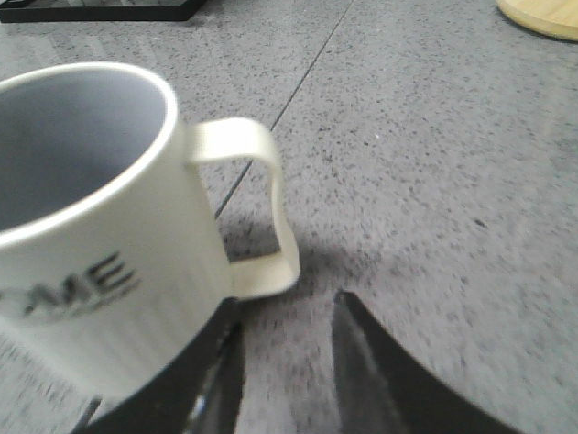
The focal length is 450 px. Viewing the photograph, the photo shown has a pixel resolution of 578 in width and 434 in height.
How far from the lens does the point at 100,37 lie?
0.41 metres

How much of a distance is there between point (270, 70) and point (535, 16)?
0.591 ft

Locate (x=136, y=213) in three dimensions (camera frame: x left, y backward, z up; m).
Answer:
(0.036, -0.107, 0.001)

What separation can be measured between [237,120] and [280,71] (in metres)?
0.20

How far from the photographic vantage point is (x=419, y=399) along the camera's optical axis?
2.76 inches

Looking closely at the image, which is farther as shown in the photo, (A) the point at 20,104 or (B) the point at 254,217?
(B) the point at 254,217

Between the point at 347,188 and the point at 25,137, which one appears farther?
the point at 347,188

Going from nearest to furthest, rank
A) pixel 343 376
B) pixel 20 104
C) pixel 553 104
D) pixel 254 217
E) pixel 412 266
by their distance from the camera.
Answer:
pixel 343 376 < pixel 20 104 < pixel 412 266 < pixel 254 217 < pixel 553 104

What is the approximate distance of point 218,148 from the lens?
126 mm

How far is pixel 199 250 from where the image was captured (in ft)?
0.45

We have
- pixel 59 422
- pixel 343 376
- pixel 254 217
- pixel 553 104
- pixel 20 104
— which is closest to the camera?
pixel 343 376

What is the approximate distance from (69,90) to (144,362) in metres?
0.09

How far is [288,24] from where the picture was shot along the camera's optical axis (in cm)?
37.3

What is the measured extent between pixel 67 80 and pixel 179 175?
59 mm

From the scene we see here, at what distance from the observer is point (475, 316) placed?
0.17 metres

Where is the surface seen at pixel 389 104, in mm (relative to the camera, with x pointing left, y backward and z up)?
(-61, -274, 69)

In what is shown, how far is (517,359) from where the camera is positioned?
0.16 m

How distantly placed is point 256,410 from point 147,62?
292 millimetres

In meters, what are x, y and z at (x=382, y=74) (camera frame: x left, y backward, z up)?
(-0.062, -0.299, 0.094)

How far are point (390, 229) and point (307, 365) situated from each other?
7.4 cm

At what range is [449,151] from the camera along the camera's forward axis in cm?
23.8

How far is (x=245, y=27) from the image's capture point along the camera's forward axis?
38.0 centimetres
